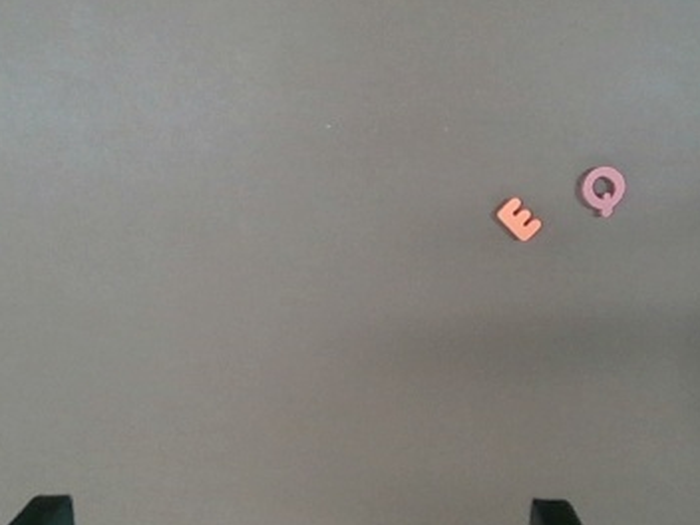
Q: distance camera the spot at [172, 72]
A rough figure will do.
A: Around 0.58 m.
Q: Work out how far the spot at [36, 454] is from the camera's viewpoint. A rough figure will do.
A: Around 0.62 m.
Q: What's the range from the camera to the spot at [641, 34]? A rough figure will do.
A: Around 0.59 m.
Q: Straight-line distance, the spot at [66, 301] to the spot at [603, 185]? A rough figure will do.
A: Around 0.43 m.
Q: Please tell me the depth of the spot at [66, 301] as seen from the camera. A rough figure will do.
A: Around 0.60 m.
